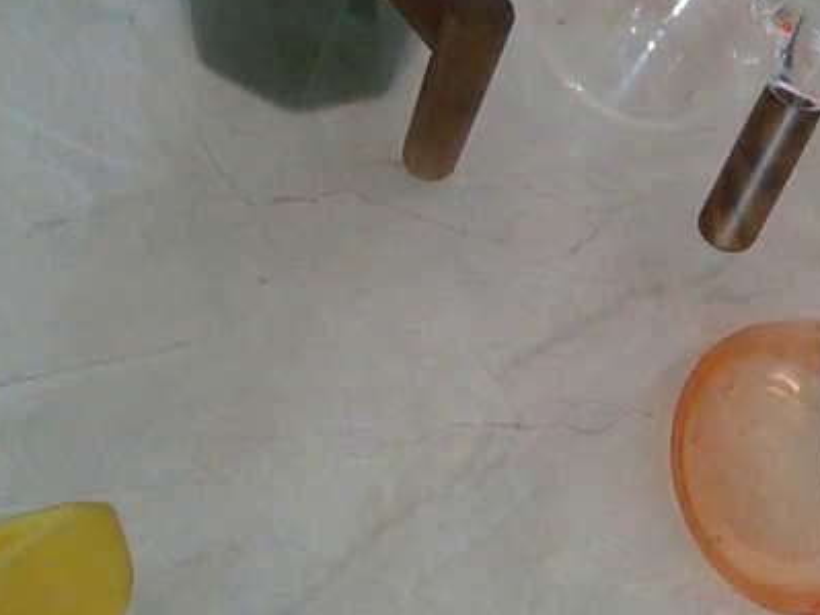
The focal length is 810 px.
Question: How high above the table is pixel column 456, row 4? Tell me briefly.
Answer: Pixel column 456, row 4 is 3.5 inches above the table.

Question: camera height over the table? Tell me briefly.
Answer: The lens's height over the table is 10.7 inches.

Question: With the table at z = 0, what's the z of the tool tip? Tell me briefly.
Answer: The tool tip's height over the table is 6.9 inches.

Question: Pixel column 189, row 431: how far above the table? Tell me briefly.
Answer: Pixel column 189, row 431 is 0.0 inches above the table.

